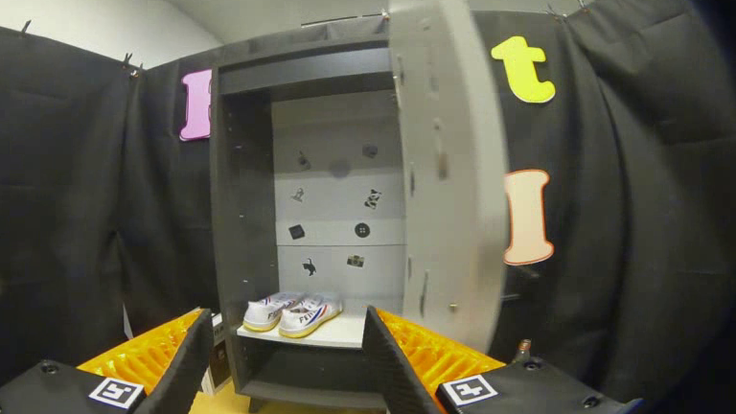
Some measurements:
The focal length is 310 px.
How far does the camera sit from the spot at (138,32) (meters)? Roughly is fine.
approx. 1.15 m
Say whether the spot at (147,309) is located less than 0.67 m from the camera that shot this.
no
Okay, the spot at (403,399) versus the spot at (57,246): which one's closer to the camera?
the spot at (403,399)
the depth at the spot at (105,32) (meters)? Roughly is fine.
approx. 0.91 m
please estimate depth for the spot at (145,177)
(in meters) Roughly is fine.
approx. 0.90 m
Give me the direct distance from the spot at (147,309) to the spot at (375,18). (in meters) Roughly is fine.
approx. 1.40 m
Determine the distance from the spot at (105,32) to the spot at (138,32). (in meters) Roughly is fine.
approx. 0.27 m
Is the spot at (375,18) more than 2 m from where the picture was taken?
no
